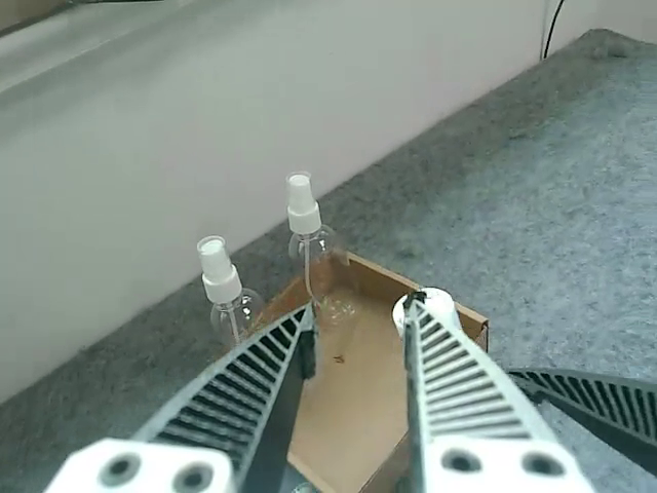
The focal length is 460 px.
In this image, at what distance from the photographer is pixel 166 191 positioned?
43.6cm

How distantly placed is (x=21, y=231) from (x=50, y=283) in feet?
0.186

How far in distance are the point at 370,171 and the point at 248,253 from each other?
6.88 inches

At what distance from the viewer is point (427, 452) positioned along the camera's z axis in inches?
3.24

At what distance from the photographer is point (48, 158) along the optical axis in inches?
14.52

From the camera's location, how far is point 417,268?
0.428 meters

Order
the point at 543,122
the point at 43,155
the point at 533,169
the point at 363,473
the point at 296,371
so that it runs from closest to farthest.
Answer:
the point at 296,371
the point at 363,473
the point at 43,155
the point at 533,169
the point at 543,122

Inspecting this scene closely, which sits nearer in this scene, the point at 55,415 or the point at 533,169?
the point at 55,415

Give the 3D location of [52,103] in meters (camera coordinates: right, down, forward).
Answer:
(-0.209, -0.108, 0.353)

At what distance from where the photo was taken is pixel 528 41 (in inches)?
24.69

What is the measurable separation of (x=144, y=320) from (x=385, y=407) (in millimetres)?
268

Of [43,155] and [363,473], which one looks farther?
[43,155]

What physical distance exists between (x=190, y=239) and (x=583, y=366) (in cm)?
36.3

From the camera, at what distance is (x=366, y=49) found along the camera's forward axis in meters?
0.490

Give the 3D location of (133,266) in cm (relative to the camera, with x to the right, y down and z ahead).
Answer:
(-18.8, 2.1, 45.1)

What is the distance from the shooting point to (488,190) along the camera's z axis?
47.6 centimetres

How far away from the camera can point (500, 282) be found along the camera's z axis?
39.3 cm
